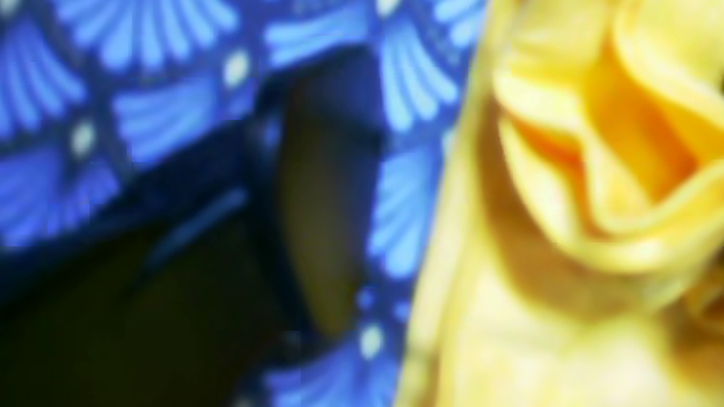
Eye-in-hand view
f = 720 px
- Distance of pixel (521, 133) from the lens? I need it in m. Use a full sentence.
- Measured from the camera, pixel (521, 133) is 0.102 meters away.
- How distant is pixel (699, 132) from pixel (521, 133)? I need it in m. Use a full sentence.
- From pixel (521, 133) to pixel (699, 132) it is 0.026 meters.
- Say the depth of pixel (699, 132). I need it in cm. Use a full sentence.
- Pixel (699, 132) sits 9.0 centimeters from the camera.
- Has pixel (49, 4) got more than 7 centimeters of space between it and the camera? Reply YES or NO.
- YES
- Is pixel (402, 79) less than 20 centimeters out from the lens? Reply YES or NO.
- YES
